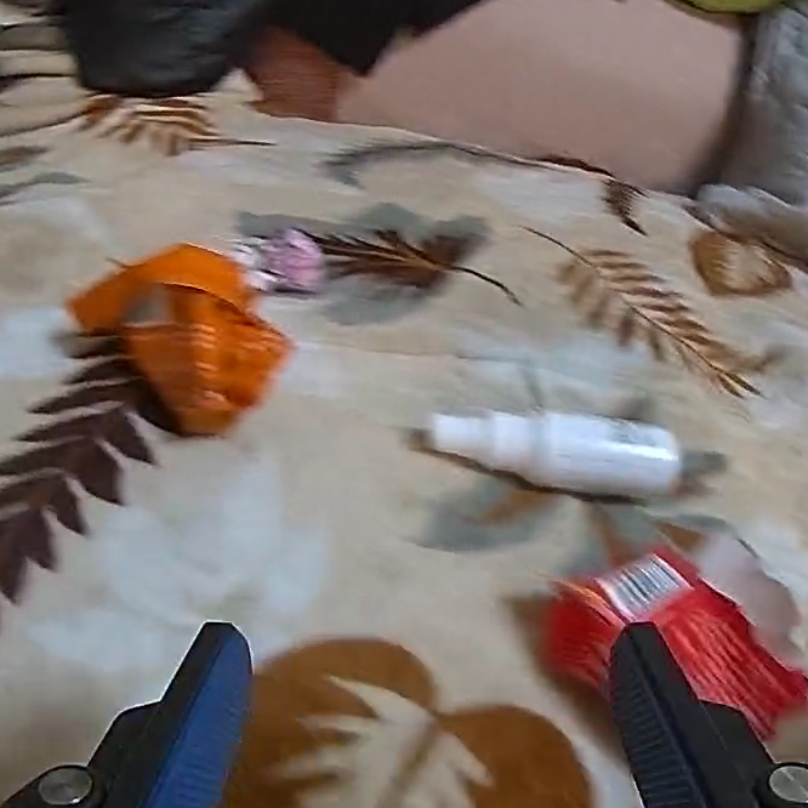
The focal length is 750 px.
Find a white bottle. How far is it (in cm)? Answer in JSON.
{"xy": [558, 451], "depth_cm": 28.2}
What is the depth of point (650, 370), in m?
0.386
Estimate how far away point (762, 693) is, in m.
0.218
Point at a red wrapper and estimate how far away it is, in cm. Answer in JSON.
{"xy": [689, 632], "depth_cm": 22.2}
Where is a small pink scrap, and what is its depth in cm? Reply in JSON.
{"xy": [294, 261], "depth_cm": 33.2}
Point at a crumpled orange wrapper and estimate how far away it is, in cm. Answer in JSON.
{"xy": [187, 341], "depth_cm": 23.7}
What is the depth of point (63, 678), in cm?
17.4
